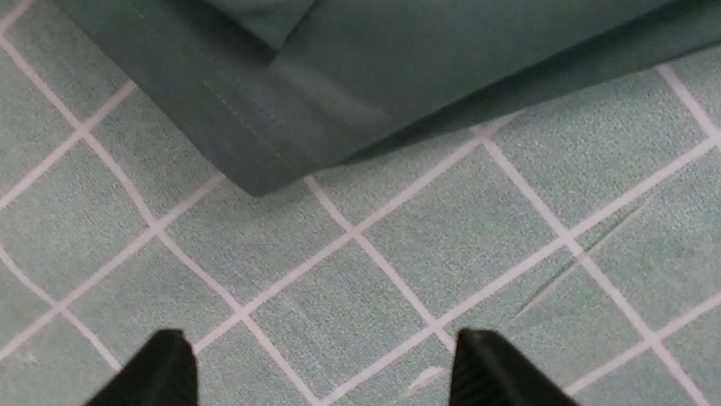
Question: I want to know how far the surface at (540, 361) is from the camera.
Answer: Looks like 9.6 inches.

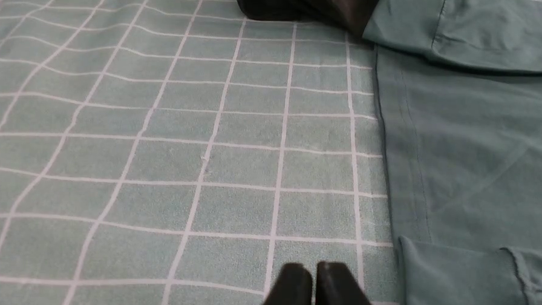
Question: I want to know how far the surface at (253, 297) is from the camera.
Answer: Looks like 10.5 inches.

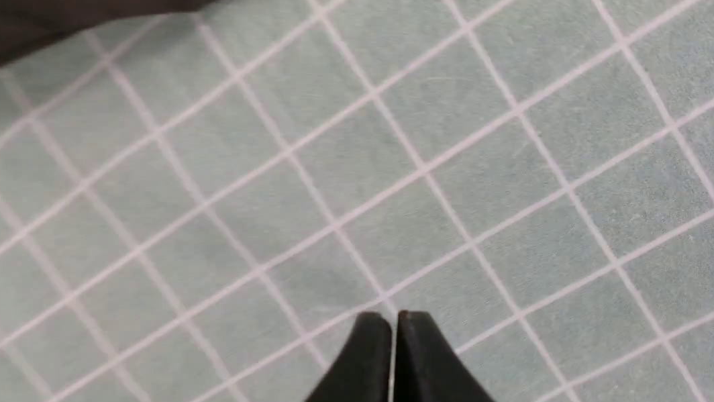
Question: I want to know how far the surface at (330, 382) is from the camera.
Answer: Looks like 3.5 inches.

